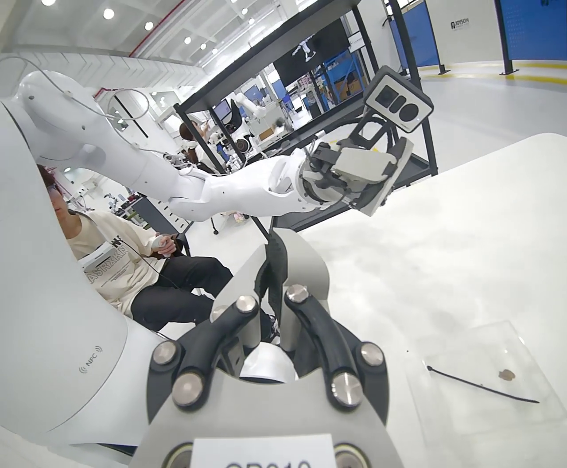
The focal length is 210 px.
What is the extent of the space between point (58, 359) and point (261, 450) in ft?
1.20

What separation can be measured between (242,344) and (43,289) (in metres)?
0.33

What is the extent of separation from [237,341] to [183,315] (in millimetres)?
872

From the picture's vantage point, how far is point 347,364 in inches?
2.32

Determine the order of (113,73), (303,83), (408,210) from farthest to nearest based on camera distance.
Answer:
(113,73) > (303,83) > (408,210)

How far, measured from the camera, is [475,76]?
1606mm

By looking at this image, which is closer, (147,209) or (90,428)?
(90,428)

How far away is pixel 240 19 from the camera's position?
371.7 cm

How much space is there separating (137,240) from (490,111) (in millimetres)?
2174

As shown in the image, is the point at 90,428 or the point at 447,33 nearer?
the point at 90,428

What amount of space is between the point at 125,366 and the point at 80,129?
1.253 feet

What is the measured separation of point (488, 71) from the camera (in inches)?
58.40

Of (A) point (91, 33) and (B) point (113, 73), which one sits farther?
(B) point (113, 73)

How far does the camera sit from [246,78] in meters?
0.76

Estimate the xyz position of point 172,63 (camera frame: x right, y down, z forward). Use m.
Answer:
(-1.987, -2.991, 3.940)

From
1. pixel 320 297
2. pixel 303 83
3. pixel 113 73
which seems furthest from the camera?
pixel 113 73

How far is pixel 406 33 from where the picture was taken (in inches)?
21.60

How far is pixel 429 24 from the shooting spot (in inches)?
62.43

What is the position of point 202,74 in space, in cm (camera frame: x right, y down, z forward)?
(-155.4, -303.8, 433.7)

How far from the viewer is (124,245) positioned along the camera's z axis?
35.72 inches

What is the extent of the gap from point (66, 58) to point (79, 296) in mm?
3853

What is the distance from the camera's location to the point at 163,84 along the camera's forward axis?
402.7cm

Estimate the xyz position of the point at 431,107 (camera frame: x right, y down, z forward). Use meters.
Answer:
(0.158, -0.117, 0.212)
